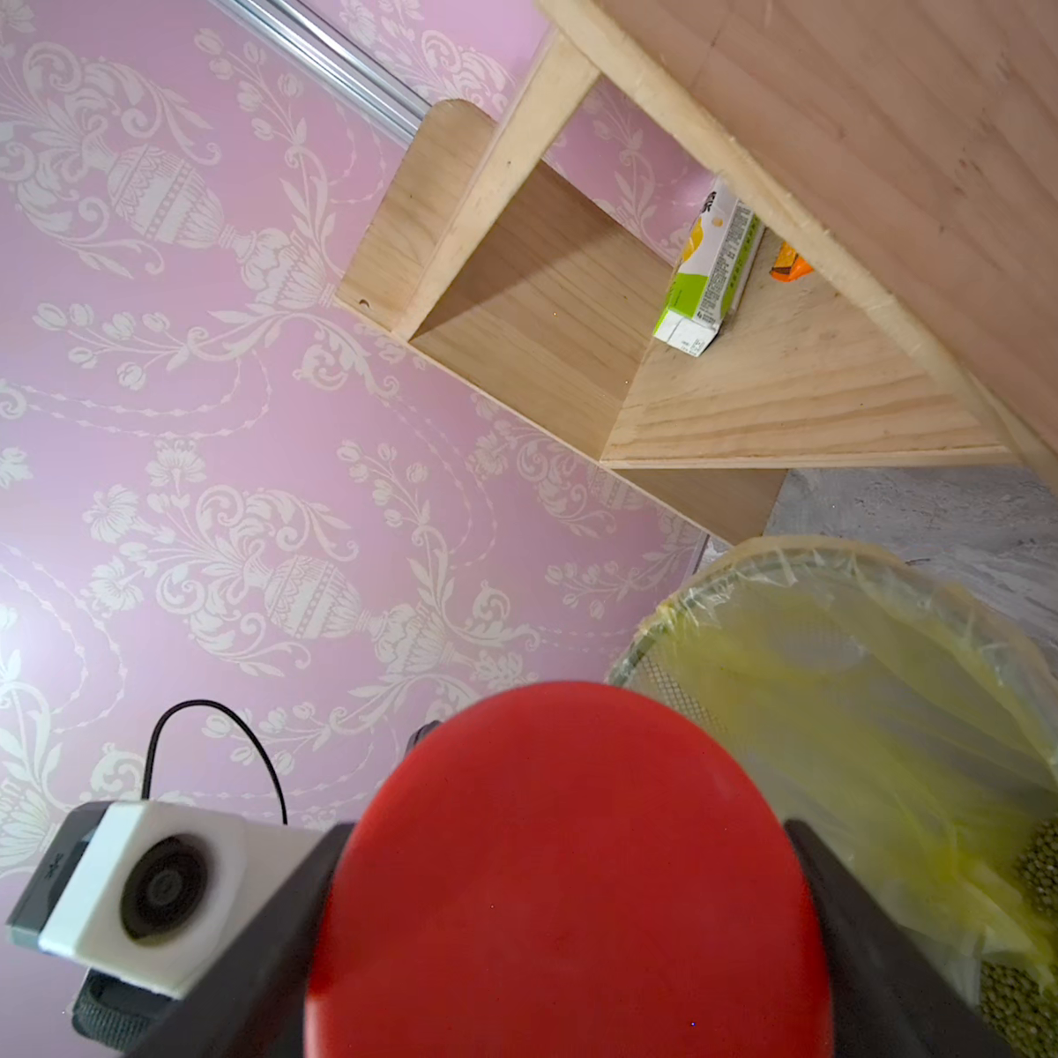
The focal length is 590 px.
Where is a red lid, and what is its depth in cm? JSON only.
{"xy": [573, 901], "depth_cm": 7.5}
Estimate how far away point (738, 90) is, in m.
0.159
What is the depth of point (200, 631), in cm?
60.6
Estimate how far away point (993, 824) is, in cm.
31.9
